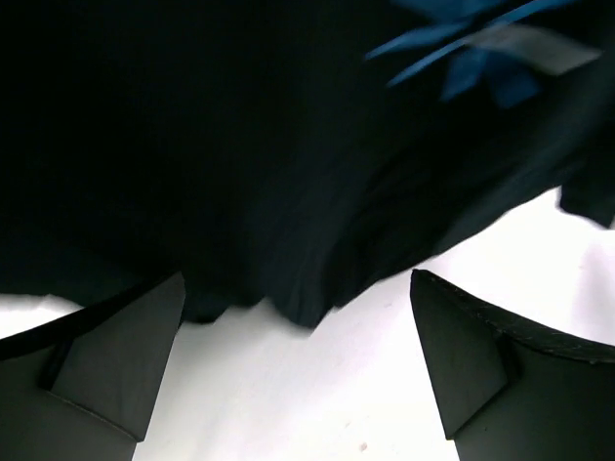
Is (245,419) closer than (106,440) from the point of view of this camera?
No

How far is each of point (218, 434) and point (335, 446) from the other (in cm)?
10.5

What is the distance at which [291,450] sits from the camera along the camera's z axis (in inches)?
13.09

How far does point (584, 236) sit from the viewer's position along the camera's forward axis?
0.406 meters

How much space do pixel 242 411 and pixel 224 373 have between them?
1.48 inches

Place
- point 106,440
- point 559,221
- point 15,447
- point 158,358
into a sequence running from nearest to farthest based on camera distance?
point 15,447
point 106,440
point 158,358
point 559,221

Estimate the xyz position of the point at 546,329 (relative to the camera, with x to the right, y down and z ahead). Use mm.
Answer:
(55, 23, 86)

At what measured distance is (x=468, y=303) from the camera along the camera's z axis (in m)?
0.104

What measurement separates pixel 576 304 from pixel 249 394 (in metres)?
0.337

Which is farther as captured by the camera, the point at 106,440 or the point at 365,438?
the point at 365,438

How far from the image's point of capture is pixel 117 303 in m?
0.108

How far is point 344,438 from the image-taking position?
33.7cm

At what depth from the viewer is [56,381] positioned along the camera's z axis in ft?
0.250

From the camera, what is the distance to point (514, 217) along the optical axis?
410 mm

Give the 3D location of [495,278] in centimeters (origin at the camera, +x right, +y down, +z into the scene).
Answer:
(19.3, 5.0, 38.8)

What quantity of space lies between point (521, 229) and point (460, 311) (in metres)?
0.360

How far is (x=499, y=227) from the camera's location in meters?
0.405

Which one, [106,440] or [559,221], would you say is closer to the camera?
[106,440]

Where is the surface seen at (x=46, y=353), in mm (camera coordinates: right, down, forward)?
(-52, 24, 74)

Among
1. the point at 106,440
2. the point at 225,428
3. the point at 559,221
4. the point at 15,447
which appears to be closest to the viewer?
the point at 15,447

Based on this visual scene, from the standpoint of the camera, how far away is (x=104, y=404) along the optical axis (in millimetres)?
94

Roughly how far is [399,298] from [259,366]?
151mm

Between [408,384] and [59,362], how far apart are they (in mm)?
333
